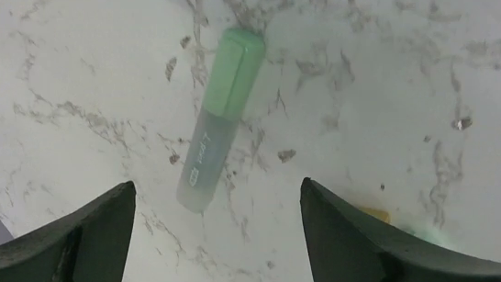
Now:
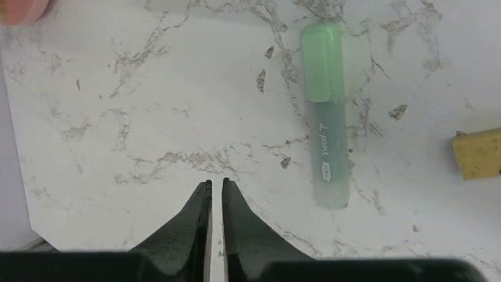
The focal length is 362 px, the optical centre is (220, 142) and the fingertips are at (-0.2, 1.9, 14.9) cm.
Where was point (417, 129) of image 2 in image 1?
[297, 179]
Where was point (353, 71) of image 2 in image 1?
[258, 97]
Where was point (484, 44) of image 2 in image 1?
[380, 124]
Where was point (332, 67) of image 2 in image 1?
[237, 85]
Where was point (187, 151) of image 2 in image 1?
[86, 108]
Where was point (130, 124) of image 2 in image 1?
[37, 56]
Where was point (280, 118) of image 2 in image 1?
[179, 114]
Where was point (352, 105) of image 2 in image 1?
[248, 130]
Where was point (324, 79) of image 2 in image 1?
[224, 93]
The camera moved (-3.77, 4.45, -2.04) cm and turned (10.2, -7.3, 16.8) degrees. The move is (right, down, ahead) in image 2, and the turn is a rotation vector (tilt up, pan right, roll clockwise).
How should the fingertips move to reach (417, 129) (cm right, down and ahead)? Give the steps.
Match in image 1: (297, 179)
Lens distortion: small
Without the rotation = (297, 179) rotated by (-10.2, 7.3, -16.8) degrees = (367, 215)
Disparity in y = 215 - 129 = 86 px
Pixels from centre = 215 - 142 = 73 px
Depth = (focal length * move down - pixels from centre * move ahead) / disparity = (362 * 4.45 - 73 * (-2.04)) / 86 = (1610.9 - (-148.92)) / 86 = 1759.82 / 86 = 20.5 cm
Right of the camera = (x - centre x) * depth / focal length = (417 - 220) * 20.5 / 362 = 11.2 cm
Down from the camera = (y - centre y) * depth / focal length = (129 - 142) * 20.5 / 362 = -0.7 cm
From the fingertips = (right, down, depth) - fingertips = (11.2, -0.7, 20.5) - (-0.2, 1.9, 14.9) = (11.4, -2.6, 5.6) cm
Is that point where the fingertips would close? no
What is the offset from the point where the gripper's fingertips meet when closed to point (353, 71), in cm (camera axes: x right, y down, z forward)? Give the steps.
Match in image 1: (258, 97)
Lens distortion: small
Without the rotation = (258, 97) rotated by (-10.2, 7.3, -16.8) degrees = (299, 145)
Disparity in y = 145 - 71 = 74 px
Pixels from centre = 145 - 142 = 3 px
Depth = (focal length * move down - pixels from centre * move ahead) / disparity = (362 * 4.45 - 3 * (-2.04)) / 74 = (1610.9 - (-6.12)) / 74 = 1617.02 / 74 = 21.9 cm
Right of the camera = (x - centre x) * depth / focal length = (353 - 220) * 21.9 / 362 = 8.0 cm
Down from the camera = (y - centre y) * depth / focal length = (71 - 142) * 21.9 / 362 = -4.3 cm
From the fingertips = (right, down, depth) - fingertips = (8.0, -4.3, 21.9) - (-0.2, 1.9, 14.9) = (8.2, -6.2, 7.0) cm
Is that point where the fingertips would close? no
